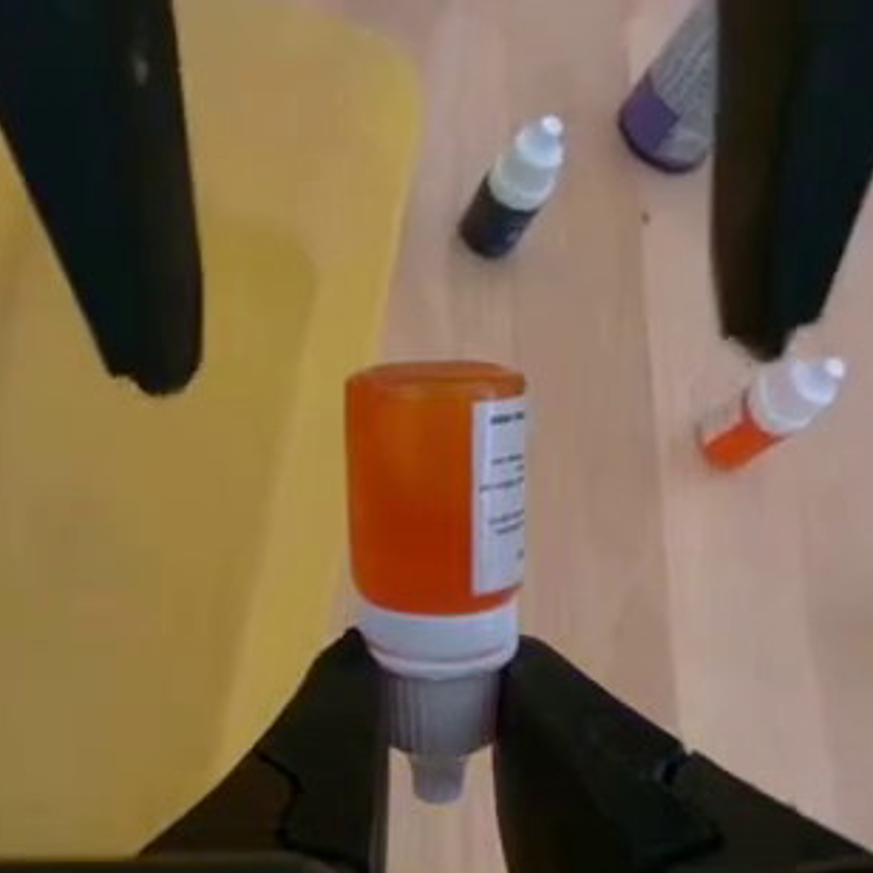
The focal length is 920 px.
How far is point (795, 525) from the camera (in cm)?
27.6
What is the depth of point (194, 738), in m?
0.211
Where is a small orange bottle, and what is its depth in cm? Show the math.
Position in the image: (435, 412)
Opposite edges: (355, 582), (520, 582)
Span in the image = 520 - 355 = 165 px
Physical span ~ 1.7 cm
Distance = focal length * physical span / span in the image = 920 * 1.7 / 165 = 9.5 cm
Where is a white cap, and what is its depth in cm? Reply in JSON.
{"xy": [522, 179], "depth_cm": 25.4}
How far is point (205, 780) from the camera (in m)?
0.208
